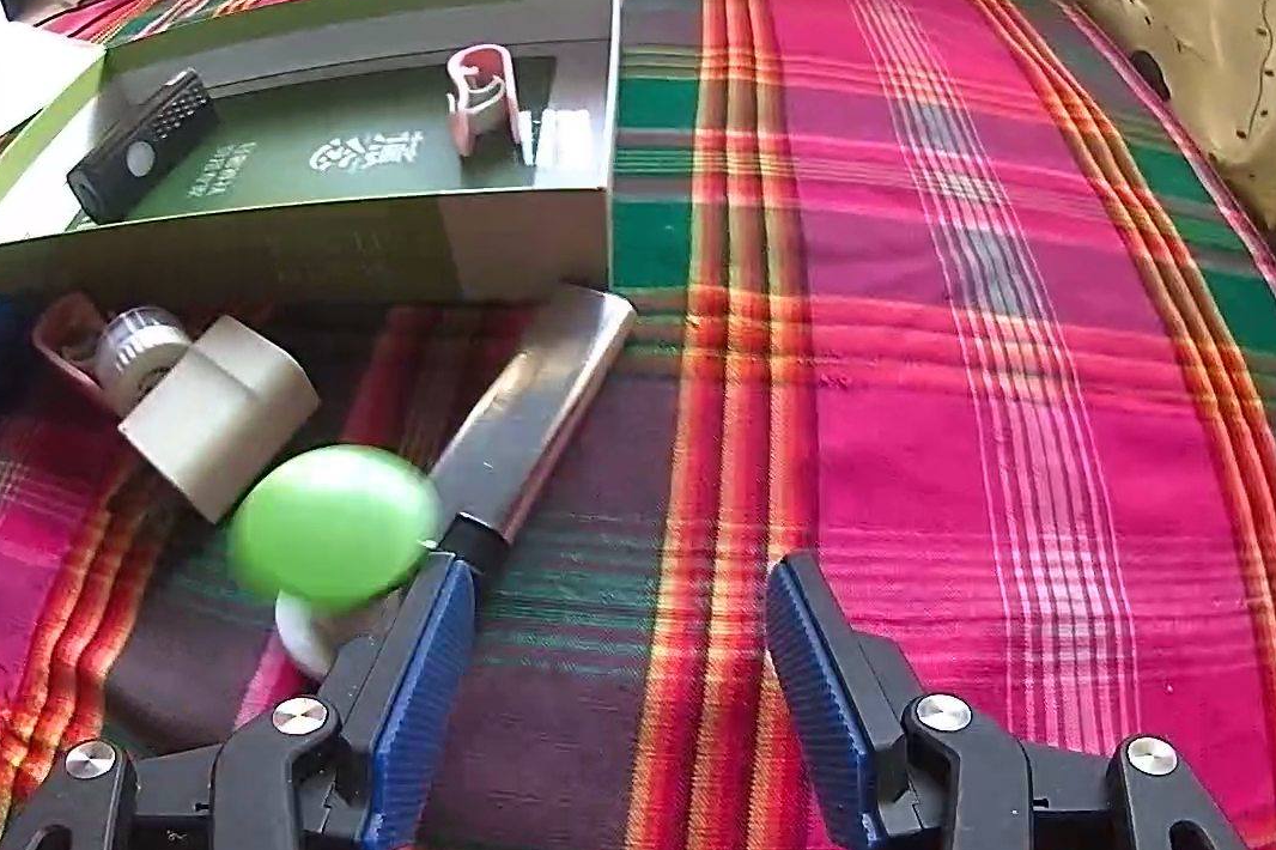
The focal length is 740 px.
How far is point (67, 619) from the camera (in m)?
0.133
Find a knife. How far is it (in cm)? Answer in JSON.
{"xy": [533, 408], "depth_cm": 15.0}
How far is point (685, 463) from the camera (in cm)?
15.4
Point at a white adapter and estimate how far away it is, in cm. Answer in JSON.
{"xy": [222, 414], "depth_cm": 14.4}
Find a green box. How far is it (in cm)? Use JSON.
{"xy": [284, 253], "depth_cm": 17.2}
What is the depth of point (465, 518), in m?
0.132
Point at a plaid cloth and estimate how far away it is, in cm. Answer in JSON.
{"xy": [977, 253], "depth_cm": 19.1}
